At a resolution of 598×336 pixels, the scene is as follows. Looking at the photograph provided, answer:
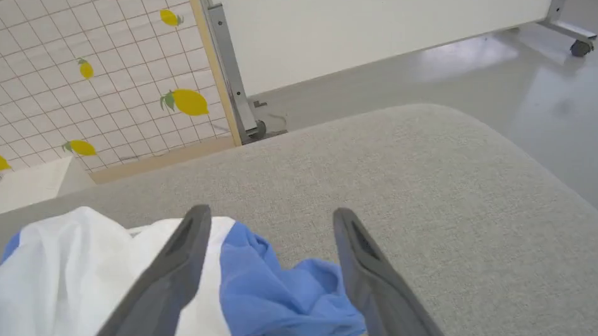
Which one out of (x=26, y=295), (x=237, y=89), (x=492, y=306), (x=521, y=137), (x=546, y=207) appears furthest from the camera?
(x=237, y=89)

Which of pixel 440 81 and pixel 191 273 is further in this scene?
pixel 440 81

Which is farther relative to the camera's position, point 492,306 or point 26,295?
point 492,306

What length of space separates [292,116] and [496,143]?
2.409 feet

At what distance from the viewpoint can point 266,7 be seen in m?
0.904

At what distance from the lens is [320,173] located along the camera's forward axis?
346 millimetres

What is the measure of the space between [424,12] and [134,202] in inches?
42.04

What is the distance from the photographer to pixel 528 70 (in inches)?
41.61

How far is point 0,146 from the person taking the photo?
73.4 centimetres

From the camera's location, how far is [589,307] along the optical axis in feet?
0.742

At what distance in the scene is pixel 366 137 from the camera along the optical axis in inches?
15.39

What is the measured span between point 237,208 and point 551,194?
29.4 cm

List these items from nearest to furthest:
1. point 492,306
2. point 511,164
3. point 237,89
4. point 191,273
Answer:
point 191,273
point 492,306
point 511,164
point 237,89

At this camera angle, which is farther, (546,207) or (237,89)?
(237,89)

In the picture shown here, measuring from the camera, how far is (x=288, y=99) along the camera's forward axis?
3.653ft

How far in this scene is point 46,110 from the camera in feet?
2.351

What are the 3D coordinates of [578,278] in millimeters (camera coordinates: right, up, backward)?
(207, -82, -243)

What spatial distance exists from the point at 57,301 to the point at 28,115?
76.5cm

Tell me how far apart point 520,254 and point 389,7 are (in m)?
0.942

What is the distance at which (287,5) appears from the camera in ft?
3.006

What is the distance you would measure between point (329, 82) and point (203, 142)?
496 mm

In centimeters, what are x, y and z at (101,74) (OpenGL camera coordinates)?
(-47.4, 22.8, -71.1)

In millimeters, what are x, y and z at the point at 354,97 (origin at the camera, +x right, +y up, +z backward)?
(178, 228, -1052)
